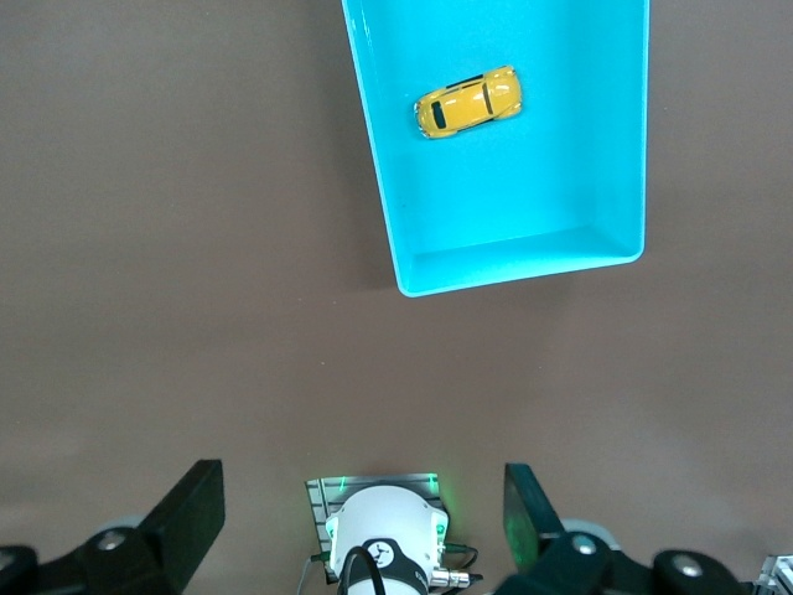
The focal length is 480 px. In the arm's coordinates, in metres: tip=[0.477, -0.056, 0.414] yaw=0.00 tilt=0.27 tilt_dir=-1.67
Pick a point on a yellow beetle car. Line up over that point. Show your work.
Yellow beetle car: at (483, 98)
Going straight down, the gripper lands at: (392, 235)
Offset right in the picture ≈ 0.090 m
Offset up in the picture ≈ 0.122 m
Picture right, in the arm's axes = (cos(yaw), sin(yaw)) = (cos(0.00), sin(0.00)) = (1.000, 0.000)
Picture up, in the arm's axes = (-sin(yaw), cos(yaw)) = (0.000, 1.000)
Move = offset right · picture right + offset up · picture up = 0.090 · (1.000, 0.000) + 0.122 · (0.000, 1.000) = (0.090, 0.122) m
New position = tip + move = (0.477, -0.056) + (0.090, 0.122) = (0.567, 0.066) m
Length of the move = √(0.090² + 0.122²) = 0.152 m
Lined up already (within 0.02 m)? 0.152 ≥ 0.02, so no
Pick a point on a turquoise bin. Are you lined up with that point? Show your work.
Turquoise bin: at (527, 195)
Going straight down, the gripper lands at: (392, 235)
Offset right in the picture ≈ 0.150 m
Offset up in the picture ≈ 0.021 m
Picture right, in the arm's axes = (cos(yaw), sin(yaw)) = (cos(0.00), sin(0.00)) = (1.000, 0.000)
Picture up, in the arm's axes = (-sin(yaw), cos(yaw)) = (0.000, 1.000)
Move = offset right · picture right + offset up · picture up = 0.150 · (1.000, 0.000) + 0.021 · (0.000, 1.000) = (0.150, 0.021) m
New position = tip + move = (0.477, -0.056) + (0.150, 0.021) = (0.627, -0.035) m
Length of the move = √(0.150² + 0.021²) = 0.151 m
Lined up (within 0.02 m)? 0.151 ≥ 0.02, so no
